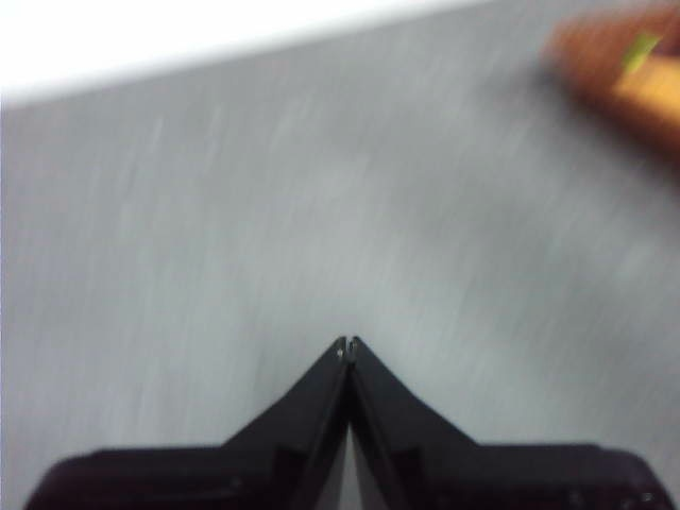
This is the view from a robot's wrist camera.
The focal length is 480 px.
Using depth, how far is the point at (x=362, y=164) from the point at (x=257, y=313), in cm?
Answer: 18.8 cm
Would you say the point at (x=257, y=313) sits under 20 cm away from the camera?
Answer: no
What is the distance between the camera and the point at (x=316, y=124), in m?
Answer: 0.510 m
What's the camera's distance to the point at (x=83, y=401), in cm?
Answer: 30.1 cm
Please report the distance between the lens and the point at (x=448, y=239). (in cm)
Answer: 36.9 cm
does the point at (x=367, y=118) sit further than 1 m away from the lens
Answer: no
